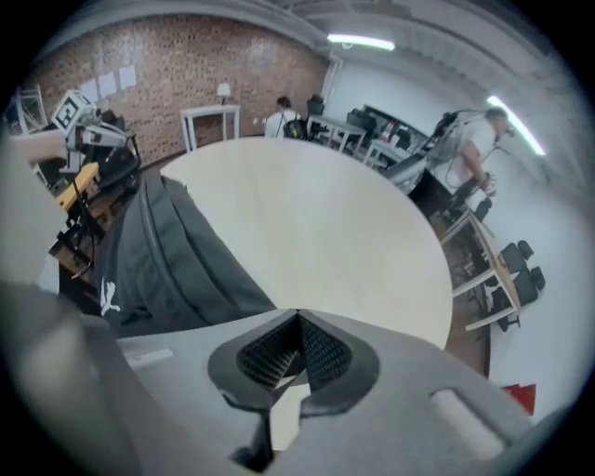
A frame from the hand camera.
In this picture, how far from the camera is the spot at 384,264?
279 mm.
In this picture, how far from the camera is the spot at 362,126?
2994 mm.
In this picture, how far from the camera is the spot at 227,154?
443 mm.
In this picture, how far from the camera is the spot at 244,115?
2275 mm.
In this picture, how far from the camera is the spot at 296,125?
1184 mm.
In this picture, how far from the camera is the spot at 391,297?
234 mm.
